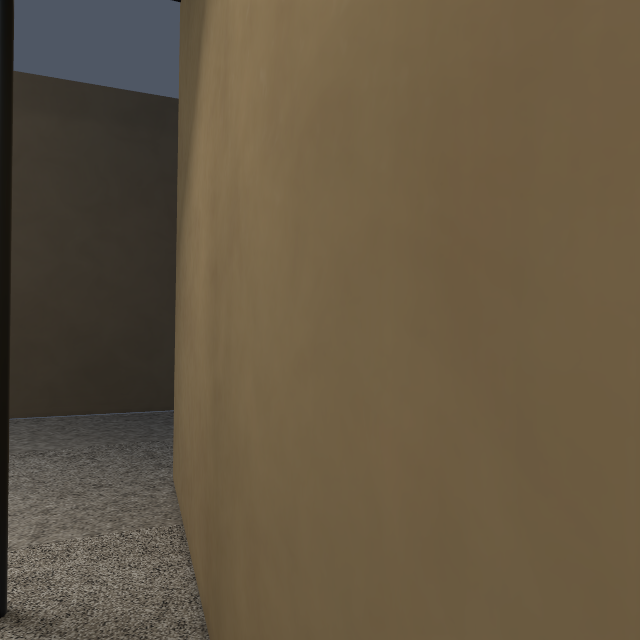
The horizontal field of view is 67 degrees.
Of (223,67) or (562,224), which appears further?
(223,67)

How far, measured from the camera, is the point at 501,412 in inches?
12.85

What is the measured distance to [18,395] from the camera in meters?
4.511

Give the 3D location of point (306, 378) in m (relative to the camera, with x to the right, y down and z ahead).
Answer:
(-0.019, 0.084, 0.696)

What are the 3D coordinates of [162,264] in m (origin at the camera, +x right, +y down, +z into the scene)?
(-1.603, -0.565, 4.945)

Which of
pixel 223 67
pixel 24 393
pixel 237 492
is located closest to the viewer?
pixel 237 492

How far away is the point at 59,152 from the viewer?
4598 mm

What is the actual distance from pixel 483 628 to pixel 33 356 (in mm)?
5055

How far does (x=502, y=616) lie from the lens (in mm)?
323

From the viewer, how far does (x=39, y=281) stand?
4.556m

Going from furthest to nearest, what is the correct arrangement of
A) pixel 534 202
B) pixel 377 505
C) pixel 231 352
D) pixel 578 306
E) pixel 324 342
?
pixel 231 352 > pixel 324 342 > pixel 377 505 > pixel 534 202 > pixel 578 306

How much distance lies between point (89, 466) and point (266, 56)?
3.001 m

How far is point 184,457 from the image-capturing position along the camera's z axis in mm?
2314

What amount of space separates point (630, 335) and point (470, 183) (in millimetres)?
166

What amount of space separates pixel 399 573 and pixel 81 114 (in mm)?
5307

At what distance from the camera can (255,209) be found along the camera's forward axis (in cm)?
100.7

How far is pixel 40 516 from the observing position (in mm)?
2380

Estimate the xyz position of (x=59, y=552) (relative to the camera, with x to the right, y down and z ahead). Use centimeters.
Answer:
(-108.9, 97.2, 203.0)

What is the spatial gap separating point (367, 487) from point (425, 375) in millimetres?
167

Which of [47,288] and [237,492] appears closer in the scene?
[237,492]

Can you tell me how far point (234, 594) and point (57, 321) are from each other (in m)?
4.197

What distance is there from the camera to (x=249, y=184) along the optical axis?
1064 mm
